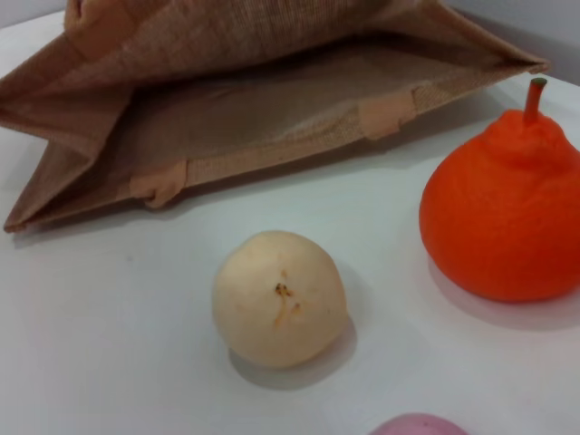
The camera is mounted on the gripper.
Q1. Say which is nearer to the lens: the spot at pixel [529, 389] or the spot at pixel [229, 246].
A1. The spot at pixel [529, 389]

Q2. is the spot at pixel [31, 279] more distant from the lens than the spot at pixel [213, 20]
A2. No

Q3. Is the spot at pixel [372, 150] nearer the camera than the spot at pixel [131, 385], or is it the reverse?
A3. The spot at pixel [131, 385]

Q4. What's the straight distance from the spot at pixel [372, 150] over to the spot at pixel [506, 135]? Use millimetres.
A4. 156 millimeters

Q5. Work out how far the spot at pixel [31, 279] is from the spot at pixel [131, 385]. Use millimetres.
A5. 114 millimeters

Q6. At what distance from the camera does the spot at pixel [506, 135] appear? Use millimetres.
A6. 230 millimeters

